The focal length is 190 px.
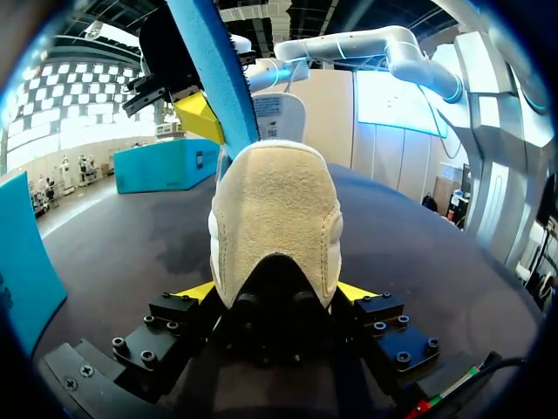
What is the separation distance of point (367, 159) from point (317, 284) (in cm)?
238.8

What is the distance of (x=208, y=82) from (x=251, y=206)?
6.6 cm

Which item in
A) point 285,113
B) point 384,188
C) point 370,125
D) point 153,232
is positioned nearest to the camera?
point 285,113

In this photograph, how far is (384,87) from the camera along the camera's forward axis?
4.551 feet

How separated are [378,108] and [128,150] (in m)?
2.127

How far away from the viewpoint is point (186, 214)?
308 millimetres

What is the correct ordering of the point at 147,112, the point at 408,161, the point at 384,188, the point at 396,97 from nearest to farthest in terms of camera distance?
the point at 384,188 < the point at 396,97 < the point at 408,161 < the point at 147,112

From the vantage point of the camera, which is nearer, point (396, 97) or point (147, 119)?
point (396, 97)

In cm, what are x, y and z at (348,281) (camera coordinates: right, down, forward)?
(6.8, 6.5, 16.1)

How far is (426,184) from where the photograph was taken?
2.120m

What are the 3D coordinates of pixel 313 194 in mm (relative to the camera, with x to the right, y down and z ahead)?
(13, -7, 65)

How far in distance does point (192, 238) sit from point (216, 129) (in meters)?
0.179

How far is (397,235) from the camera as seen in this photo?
0.244 metres

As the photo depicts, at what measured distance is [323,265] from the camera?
0.069 metres

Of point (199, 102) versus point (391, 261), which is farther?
point (391, 261)

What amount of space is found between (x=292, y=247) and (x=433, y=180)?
3187 millimetres

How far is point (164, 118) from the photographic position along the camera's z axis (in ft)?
14.918

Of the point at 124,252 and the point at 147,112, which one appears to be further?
the point at 147,112

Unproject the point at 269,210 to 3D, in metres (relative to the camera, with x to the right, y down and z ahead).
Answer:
(-0.003, -0.001, 0.064)

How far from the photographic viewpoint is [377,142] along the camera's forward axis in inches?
80.11

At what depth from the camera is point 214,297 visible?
8.7cm

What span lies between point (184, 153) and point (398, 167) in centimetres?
260.8

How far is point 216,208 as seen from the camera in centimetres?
7.0
